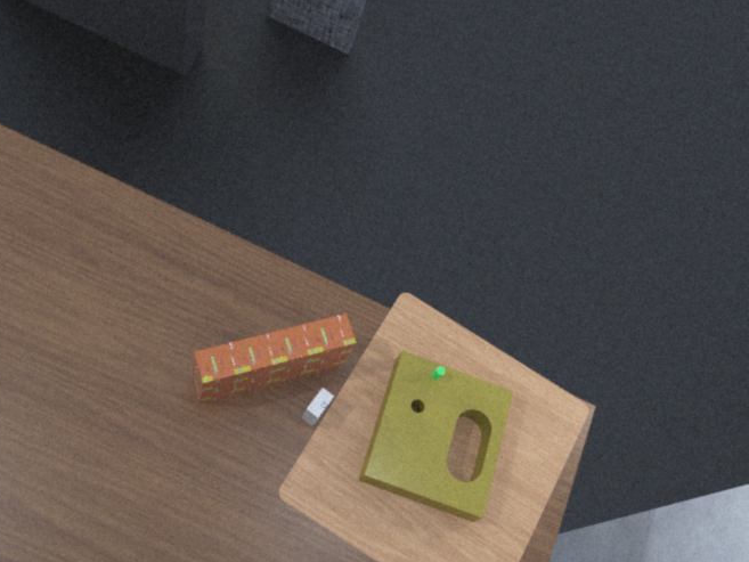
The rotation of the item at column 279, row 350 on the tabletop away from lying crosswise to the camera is 19 deg.
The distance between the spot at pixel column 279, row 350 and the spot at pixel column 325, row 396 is 10.0 centimeters.
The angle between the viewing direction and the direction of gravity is 26 deg.
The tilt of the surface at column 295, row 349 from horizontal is 0 deg.
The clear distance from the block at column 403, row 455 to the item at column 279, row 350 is 7.3 centimeters.
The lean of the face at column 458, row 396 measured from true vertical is 90 deg.
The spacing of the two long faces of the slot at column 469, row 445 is 5.3 centimeters.
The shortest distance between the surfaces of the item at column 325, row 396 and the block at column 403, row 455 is 7.5 centimeters.
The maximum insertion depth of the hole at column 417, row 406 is 3.7 centimeters.
